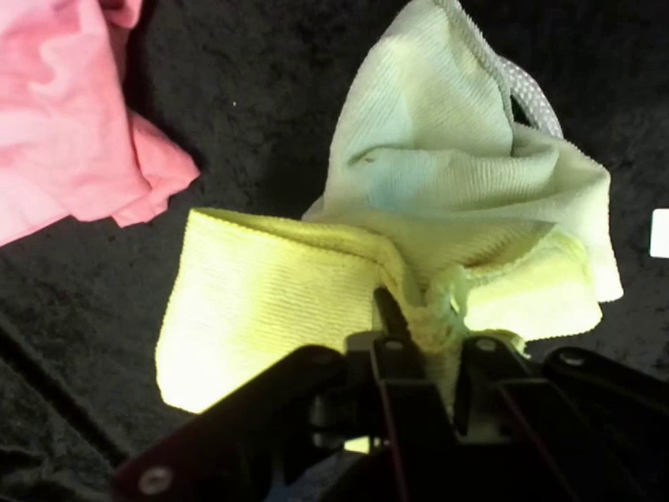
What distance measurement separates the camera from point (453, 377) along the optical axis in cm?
13.5

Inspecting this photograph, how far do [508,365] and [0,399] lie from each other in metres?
0.430

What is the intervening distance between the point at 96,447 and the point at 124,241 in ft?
0.664

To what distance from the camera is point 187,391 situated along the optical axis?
185 millimetres

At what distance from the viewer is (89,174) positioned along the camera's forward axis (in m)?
0.285

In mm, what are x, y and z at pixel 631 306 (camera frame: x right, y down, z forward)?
(203, 38, 358)

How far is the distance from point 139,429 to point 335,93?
0.314 m

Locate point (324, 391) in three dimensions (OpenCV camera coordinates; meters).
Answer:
(-0.002, 0.031, 0.114)

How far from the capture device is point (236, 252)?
6.99 inches

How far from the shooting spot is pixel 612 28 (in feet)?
0.910

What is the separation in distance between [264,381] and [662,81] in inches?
11.52

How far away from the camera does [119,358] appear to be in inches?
15.16

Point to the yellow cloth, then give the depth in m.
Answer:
(260,300), 0.178 m

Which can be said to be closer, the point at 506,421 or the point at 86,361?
the point at 506,421

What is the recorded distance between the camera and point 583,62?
0.286 metres

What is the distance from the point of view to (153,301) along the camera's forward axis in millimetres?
361

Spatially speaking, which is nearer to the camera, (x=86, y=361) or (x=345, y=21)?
(x=345, y=21)

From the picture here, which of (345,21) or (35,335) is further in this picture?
(35,335)
